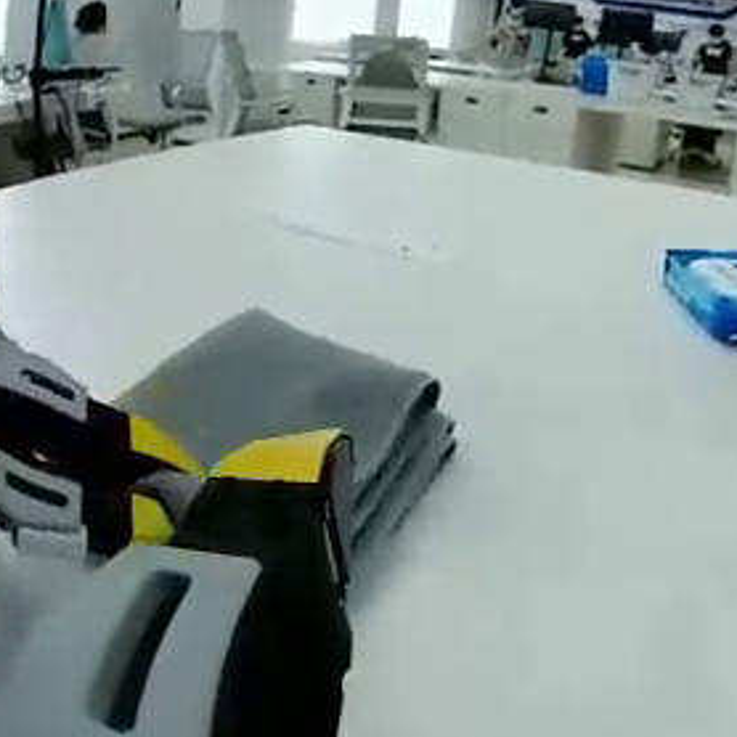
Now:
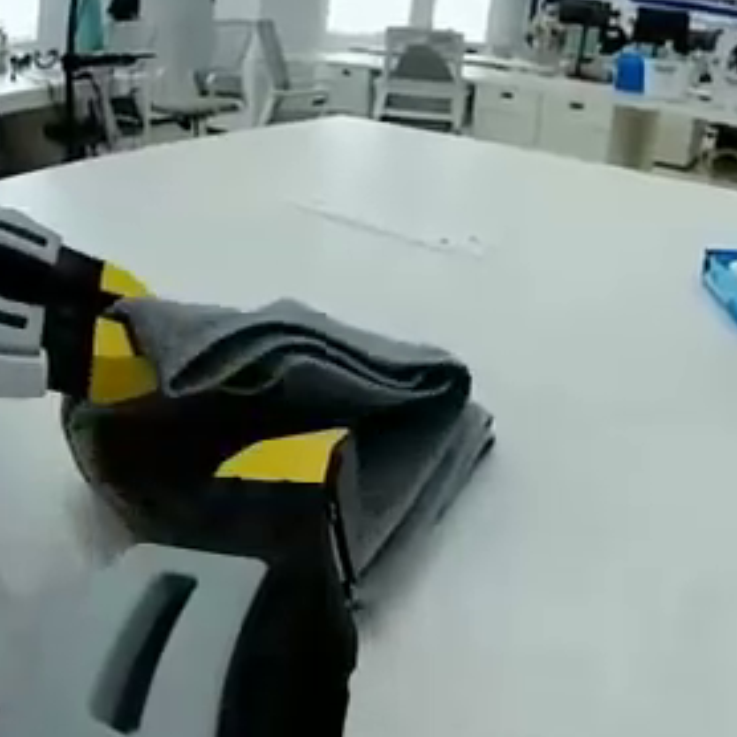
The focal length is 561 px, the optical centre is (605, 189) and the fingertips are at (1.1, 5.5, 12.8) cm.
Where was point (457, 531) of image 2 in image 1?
[424, 533]
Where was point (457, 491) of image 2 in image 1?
[420, 494]
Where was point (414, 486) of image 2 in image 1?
[377, 490]
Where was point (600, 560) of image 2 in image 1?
[566, 559]
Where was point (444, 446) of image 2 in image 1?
[406, 452]
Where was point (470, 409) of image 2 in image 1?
[434, 416]
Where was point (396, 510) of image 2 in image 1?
[361, 513]
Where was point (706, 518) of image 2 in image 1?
[670, 516]
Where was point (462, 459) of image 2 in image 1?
[424, 464]
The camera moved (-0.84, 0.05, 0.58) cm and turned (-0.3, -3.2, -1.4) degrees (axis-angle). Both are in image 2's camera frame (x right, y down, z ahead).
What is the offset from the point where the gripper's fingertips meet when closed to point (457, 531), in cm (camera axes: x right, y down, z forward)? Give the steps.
In image 1: (424, 533)
Lens distortion: too large to triangulate
Depth by eye ≈ 22.9 cm
Right of the camera ≈ -7.2 cm
Down from the camera ≈ 16.6 cm
Offset = (right, down, depth) − fingertips = (-7.2, 16.6, 22.9) − (1.1, 5.5, 12.8) = (-8.3, 11.1, 10.1) cm
Is that point where the fingertips would close? no
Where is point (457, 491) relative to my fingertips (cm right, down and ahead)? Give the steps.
In image 1: (420, 494)
Lens distortion: too large to triangulate
Depth by eye ≈ 25.6 cm
Right of the camera ≈ -7.8 cm
Down from the camera ≈ 15.8 cm
Offset = (right, down, depth) − fingertips = (-7.8, 15.8, 25.6) − (1.1, 5.5, 12.8) = (-8.9, 10.3, 12.8) cm
Is that point where the fingertips would close? no
